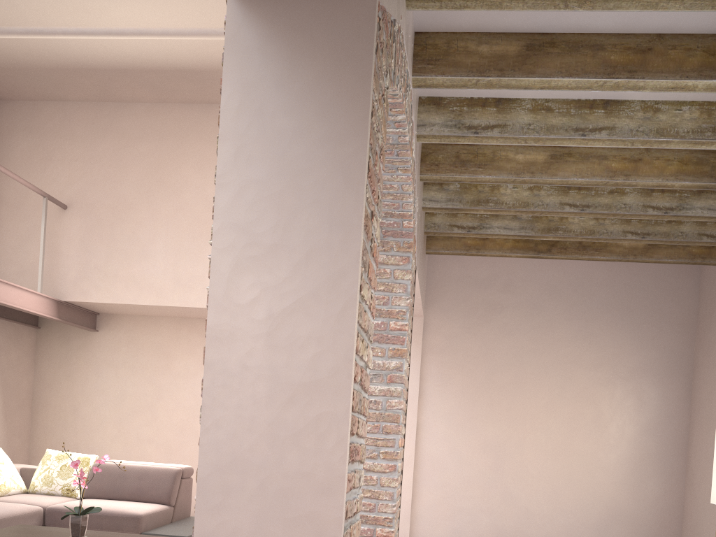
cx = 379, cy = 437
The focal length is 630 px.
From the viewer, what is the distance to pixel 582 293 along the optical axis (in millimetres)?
5966

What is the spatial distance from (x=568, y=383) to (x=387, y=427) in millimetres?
2817

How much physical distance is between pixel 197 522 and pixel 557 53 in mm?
2503

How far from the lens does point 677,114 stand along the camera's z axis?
3.20 m

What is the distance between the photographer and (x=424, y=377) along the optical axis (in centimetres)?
611

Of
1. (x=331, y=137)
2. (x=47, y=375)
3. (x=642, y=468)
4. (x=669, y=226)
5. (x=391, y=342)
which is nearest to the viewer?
(x=331, y=137)

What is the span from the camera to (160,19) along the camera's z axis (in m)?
5.00

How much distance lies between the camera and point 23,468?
5.69 meters

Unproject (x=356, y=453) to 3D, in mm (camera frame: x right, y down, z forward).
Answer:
(-65, 45, 1815)

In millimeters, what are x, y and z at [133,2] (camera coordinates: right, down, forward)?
(-1868, -3312, 4822)

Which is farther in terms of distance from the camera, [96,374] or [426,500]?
[96,374]

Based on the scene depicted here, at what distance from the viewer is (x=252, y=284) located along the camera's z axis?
162cm

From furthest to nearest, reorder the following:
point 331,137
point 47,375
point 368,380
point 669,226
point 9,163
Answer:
point 47,375 > point 9,163 > point 669,226 > point 368,380 > point 331,137

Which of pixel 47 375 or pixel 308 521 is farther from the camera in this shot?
pixel 47 375

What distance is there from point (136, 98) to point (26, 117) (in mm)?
1213

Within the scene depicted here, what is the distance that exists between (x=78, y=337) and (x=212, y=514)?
6.42m

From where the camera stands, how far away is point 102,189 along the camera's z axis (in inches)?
252

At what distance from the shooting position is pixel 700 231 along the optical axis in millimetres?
4733

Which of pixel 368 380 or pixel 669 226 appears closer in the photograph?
pixel 368 380

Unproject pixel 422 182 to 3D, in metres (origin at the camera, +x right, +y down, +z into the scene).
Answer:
(0.29, -1.72, 4.26)

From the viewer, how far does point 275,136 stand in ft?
5.28

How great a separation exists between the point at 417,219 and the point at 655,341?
306cm

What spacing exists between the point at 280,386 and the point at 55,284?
233 inches
